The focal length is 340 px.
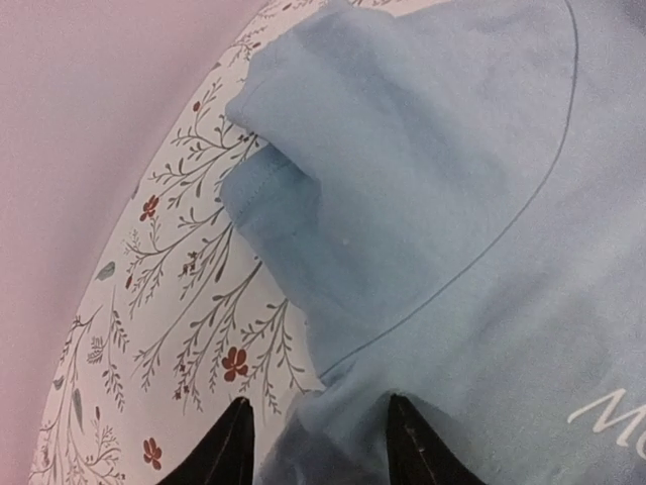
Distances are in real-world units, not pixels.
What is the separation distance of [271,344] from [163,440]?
0.081m

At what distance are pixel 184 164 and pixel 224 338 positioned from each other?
117 millimetres

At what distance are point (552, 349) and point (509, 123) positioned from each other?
81 millimetres

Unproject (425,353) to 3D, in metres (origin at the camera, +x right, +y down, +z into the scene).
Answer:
(0.033, 0.036, 0.101)

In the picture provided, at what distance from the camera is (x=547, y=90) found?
108 millimetres

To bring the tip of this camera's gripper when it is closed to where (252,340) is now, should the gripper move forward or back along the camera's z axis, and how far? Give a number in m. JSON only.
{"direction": "forward", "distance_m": 0.037}

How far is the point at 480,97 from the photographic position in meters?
0.120

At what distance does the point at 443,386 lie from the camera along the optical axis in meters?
0.094

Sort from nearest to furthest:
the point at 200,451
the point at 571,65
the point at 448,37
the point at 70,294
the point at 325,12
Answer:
the point at 200,451
the point at 571,65
the point at 448,37
the point at 325,12
the point at 70,294

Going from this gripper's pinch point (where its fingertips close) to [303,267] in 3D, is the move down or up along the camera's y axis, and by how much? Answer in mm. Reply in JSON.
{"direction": "up", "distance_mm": 40}

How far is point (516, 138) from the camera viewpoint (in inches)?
4.26

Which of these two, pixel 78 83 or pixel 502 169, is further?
pixel 78 83

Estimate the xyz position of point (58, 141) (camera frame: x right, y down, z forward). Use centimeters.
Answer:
(-18.4, -6.7, 18.7)

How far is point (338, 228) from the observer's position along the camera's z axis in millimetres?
132

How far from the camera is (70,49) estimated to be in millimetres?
168

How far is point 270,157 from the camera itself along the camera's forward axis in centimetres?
16.5

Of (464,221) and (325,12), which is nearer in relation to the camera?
(464,221)

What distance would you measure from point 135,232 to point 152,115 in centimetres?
10.0

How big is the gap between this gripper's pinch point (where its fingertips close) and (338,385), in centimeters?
1.6

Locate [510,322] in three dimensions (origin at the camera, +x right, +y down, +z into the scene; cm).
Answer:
(5.7, 2.6, 9.1)

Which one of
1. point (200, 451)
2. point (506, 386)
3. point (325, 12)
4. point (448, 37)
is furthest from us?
point (325, 12)

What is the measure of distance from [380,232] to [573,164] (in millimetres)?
75

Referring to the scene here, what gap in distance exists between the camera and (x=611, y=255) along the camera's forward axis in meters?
0.080

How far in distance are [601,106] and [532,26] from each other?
0.055 meters

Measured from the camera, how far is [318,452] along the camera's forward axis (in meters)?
0.104

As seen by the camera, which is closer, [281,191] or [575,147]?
[575,147]

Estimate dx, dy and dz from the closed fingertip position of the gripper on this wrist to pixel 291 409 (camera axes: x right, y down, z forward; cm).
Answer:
(-1.1, 0.9, 1.8)
